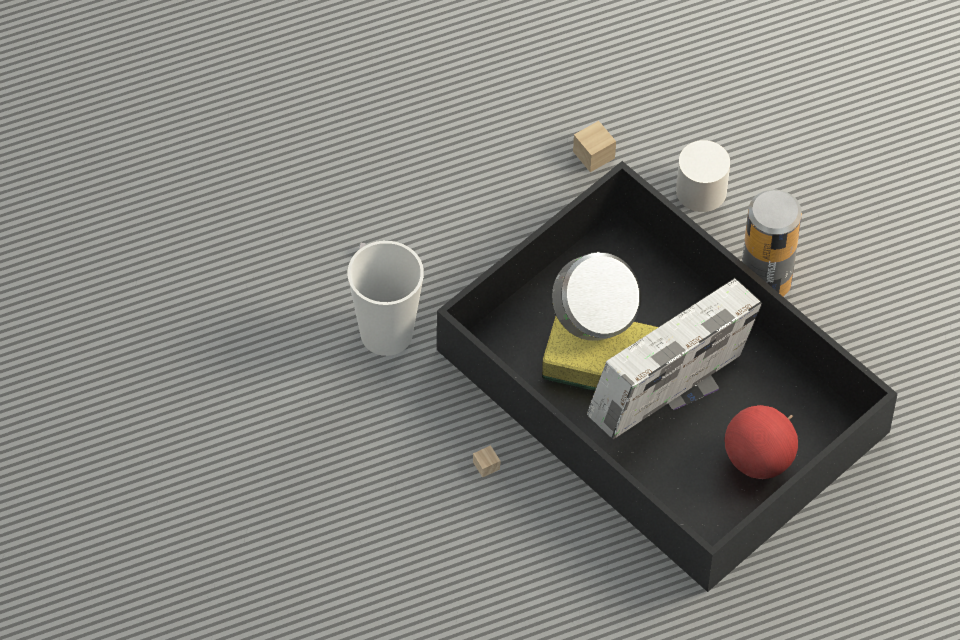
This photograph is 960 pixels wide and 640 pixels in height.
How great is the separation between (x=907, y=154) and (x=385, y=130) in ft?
1.782

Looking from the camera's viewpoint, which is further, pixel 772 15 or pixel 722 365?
pixel 772 15

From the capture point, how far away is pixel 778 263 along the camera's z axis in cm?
390.4

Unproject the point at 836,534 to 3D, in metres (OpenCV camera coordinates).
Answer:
(0.349, 0.210, 3.828)

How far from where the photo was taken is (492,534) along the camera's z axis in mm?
3823

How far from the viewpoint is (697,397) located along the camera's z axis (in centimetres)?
390.4

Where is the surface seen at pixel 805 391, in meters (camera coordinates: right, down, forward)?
(0.325, 0.071, 3.910)

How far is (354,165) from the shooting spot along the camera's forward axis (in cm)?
405.1

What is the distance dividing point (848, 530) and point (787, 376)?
182 millimetres

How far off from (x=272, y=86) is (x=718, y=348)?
582 mm

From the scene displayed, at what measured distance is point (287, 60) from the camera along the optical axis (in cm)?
412.1

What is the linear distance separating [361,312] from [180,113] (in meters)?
0.360

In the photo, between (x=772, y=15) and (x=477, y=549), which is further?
(x=772, y=15)

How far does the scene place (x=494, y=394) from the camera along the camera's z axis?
3891mm

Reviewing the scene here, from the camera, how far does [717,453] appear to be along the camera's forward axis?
387.1 centimetres

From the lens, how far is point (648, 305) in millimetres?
3962

